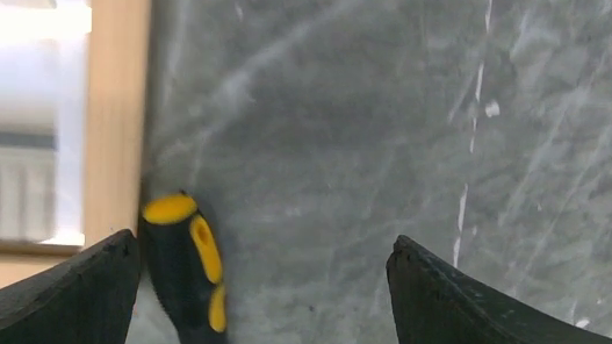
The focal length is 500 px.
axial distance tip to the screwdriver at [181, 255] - 2 centimeters
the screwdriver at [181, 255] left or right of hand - left
